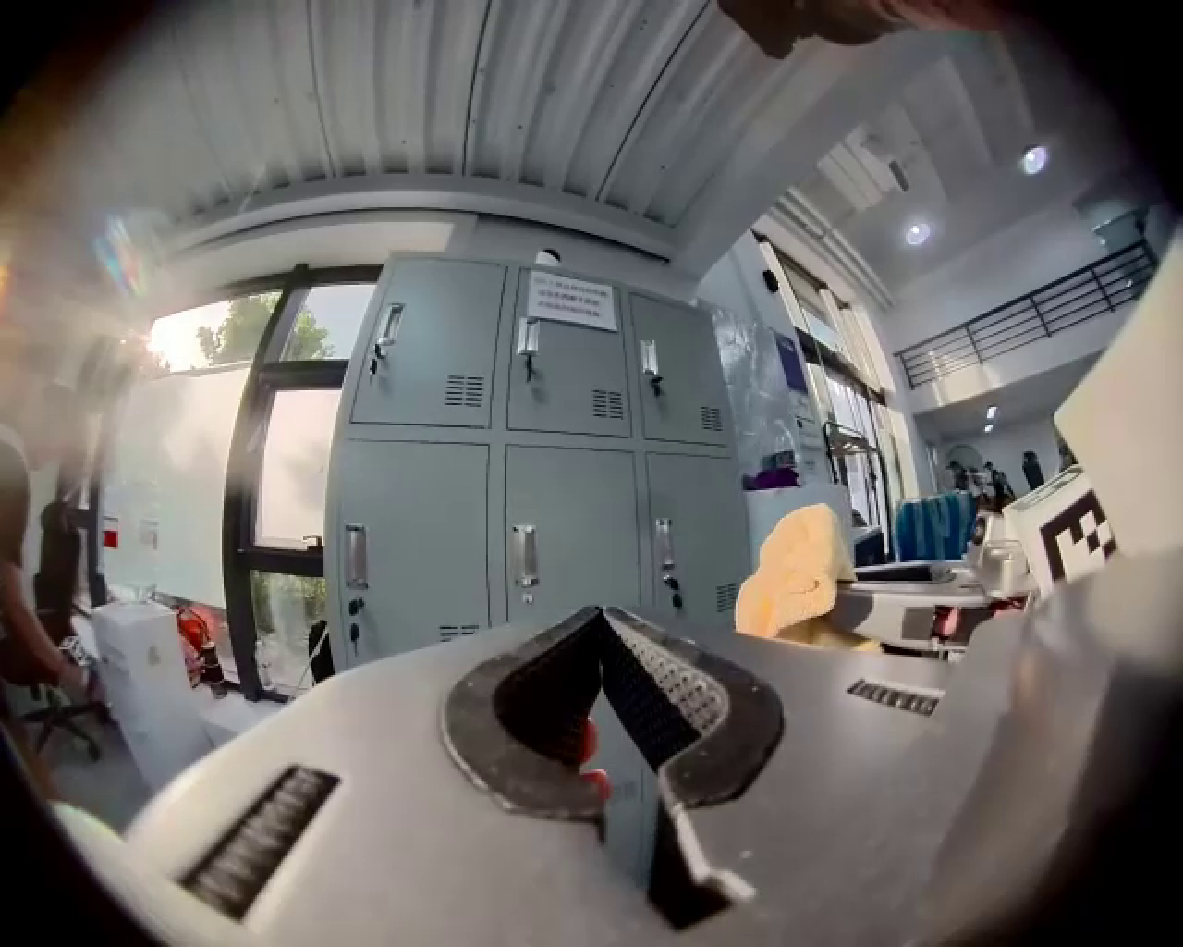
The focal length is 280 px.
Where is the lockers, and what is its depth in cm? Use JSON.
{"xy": [525, 483], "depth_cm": 49.5}
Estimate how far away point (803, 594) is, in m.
0.125
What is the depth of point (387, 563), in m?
0.388
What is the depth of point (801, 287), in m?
3.017
